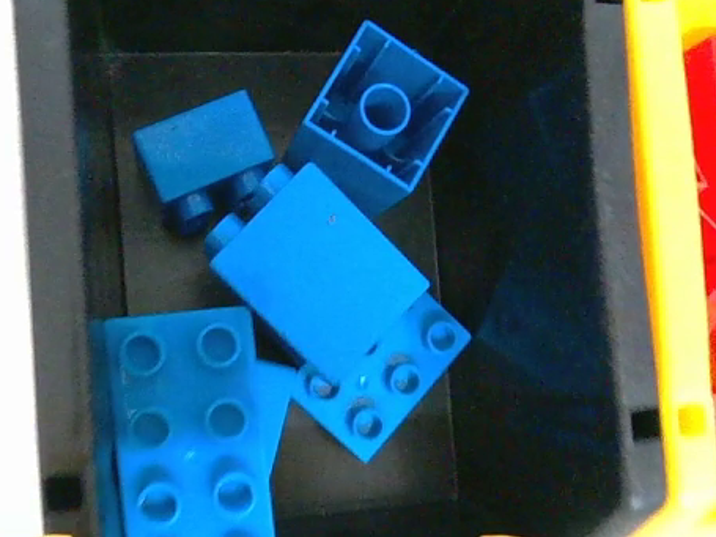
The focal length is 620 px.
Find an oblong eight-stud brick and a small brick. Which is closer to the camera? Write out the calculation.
Oblong eight-stud brick: at (188, 462), depth ≈ 13.3 cm
Small brick: at (200, 147), depth ≈ 15.6 cm
Comparison: 13.3 < 15.6
Closer: oblong eight-stud brick
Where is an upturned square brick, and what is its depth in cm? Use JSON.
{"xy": [384, 115], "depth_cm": 16.2}
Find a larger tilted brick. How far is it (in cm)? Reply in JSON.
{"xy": [321, 265], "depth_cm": 13.8}
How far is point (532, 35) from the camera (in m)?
0.142
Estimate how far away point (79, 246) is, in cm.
10.8
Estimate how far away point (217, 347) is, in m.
0.135
